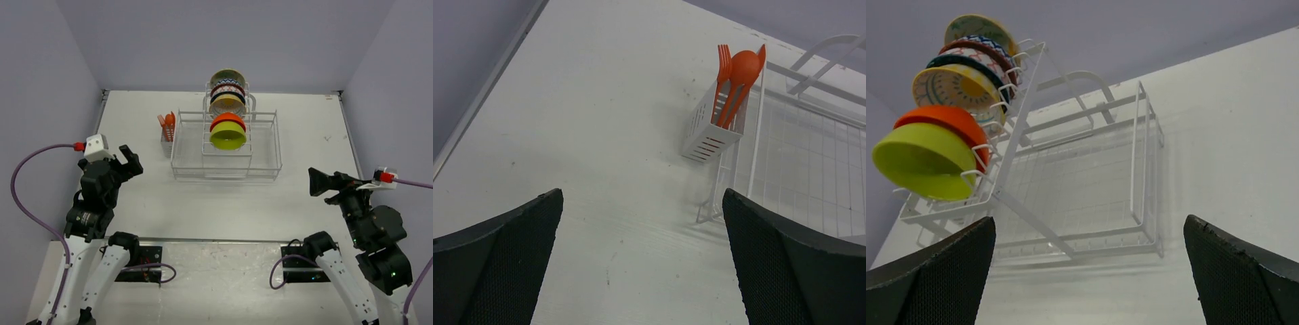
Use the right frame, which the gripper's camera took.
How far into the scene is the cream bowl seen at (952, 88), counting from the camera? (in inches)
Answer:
18.0 in
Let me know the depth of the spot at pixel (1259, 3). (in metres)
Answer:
0.642 m
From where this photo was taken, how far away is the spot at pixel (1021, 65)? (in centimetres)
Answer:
47.3 cm
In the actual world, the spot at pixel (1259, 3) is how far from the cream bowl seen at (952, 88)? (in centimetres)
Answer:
61.0 cm
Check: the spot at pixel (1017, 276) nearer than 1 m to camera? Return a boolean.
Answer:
True
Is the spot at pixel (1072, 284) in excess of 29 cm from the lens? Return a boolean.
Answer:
True
